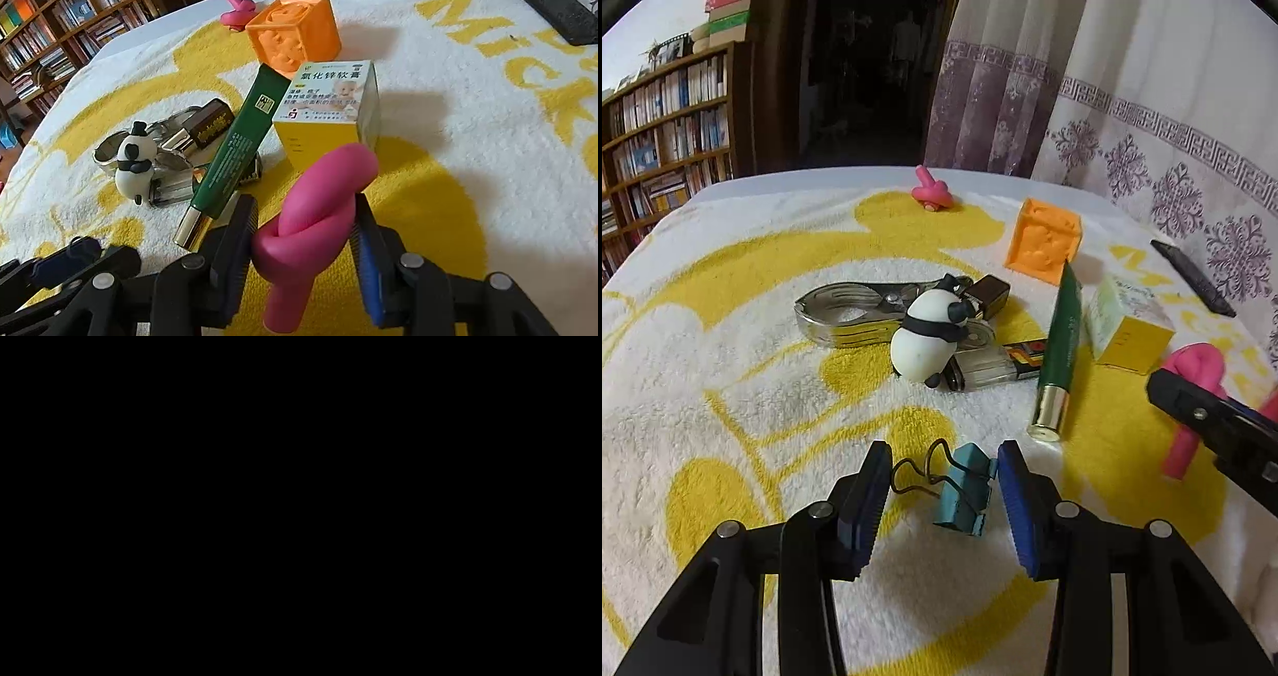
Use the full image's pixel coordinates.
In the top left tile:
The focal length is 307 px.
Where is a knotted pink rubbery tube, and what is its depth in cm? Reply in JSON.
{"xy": [317, 212], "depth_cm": 9.5}
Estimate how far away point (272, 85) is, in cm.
19.5
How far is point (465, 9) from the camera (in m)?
0.262
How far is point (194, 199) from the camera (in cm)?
16.0
